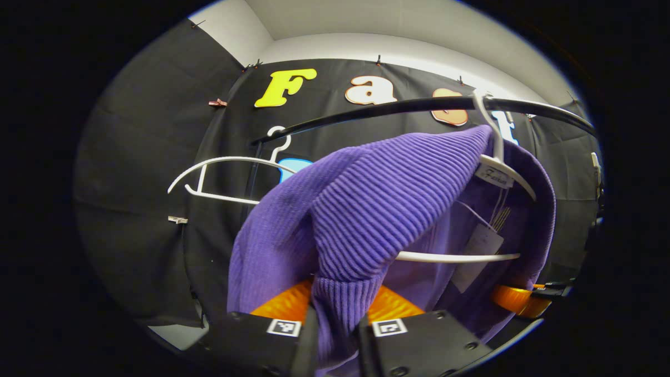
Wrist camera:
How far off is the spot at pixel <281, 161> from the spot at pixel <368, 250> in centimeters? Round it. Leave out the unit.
68

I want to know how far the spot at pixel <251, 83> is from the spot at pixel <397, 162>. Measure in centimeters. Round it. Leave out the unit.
117

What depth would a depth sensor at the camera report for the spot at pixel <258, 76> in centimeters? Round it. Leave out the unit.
84

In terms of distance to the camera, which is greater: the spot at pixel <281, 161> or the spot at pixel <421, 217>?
spot at pixel <281, 161>

